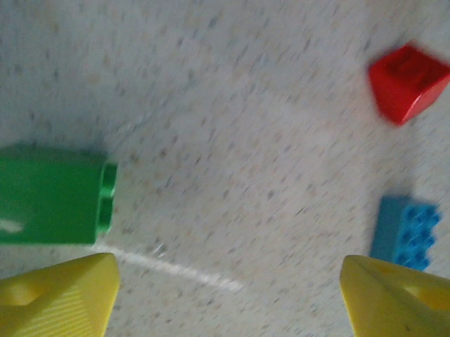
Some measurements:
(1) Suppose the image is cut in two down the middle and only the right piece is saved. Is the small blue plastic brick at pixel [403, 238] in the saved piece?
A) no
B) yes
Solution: B
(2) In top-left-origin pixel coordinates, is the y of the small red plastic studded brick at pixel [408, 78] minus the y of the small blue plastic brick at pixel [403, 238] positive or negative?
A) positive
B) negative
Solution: B
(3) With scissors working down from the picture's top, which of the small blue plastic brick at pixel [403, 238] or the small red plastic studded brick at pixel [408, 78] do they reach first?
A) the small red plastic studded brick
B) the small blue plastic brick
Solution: A
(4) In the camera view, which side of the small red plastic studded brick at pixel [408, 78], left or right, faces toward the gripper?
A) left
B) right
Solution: A
